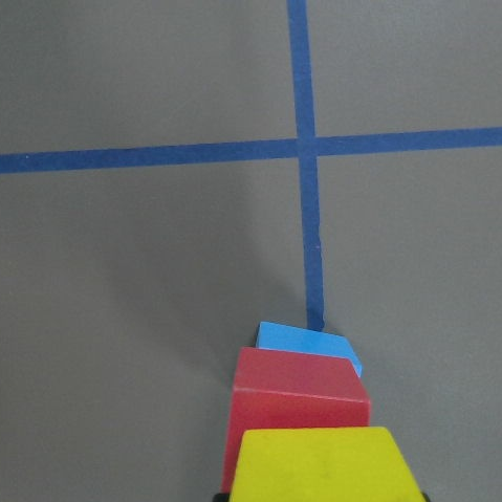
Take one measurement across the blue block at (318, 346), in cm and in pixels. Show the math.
Real size: about 5.2 cm
Edge pixels: (259, 331), (357, 357)
Size in the image = sqrt((357 - 259)^2 + (357 - 331)^2) = 101 px
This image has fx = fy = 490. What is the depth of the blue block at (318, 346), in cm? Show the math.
Depth = focal length * real size / size in the image = 490 * 5.2 / 101 = 25.2 cm
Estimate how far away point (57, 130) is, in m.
0.254
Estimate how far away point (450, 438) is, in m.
0.282
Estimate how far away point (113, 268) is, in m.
0.263
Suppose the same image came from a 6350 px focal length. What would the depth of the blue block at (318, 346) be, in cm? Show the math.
Depth = focal length * real size / size in the image = 6350 * 5.2 / 101 = 326.9 cm
